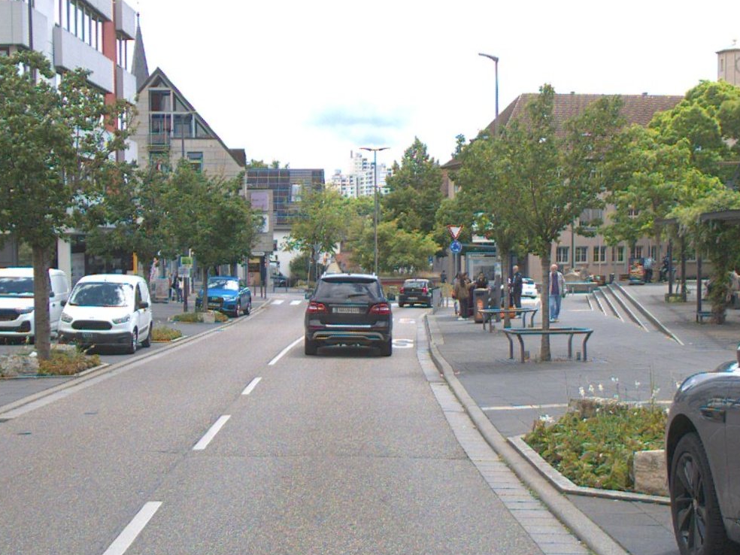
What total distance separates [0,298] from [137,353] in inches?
192

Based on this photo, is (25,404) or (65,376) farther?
(65,376)

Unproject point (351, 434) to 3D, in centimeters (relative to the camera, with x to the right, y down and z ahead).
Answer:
(-20, 160, 1297)

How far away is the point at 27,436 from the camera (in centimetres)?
1307

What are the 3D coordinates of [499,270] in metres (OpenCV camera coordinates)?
(4.19, -0.22, 39.33)

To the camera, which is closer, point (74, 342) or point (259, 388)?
point (259, 388)

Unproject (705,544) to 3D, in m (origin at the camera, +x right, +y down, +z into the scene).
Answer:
(1.84, 1.40, 6.71)

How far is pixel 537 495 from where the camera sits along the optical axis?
936 cm

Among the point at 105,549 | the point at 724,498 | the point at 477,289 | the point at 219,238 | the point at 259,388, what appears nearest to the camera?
the point at 724,498

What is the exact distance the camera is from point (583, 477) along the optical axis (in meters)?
9.65

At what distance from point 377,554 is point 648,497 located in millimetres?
2556

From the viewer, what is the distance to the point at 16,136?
20.5m

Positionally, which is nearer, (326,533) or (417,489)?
(326,533)

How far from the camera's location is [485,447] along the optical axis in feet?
39.4

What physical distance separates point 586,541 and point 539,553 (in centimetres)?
55

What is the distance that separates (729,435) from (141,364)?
1904 centimetres

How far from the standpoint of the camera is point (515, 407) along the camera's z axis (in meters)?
15.3

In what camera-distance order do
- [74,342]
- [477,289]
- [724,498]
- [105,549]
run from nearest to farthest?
[724,498]
[105,549]
[74,342]
[477,289]

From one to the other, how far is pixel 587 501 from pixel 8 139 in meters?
14.4

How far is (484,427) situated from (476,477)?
3.36 m

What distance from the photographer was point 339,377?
20597 millimetres

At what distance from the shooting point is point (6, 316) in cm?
2939

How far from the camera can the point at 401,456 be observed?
11354mm
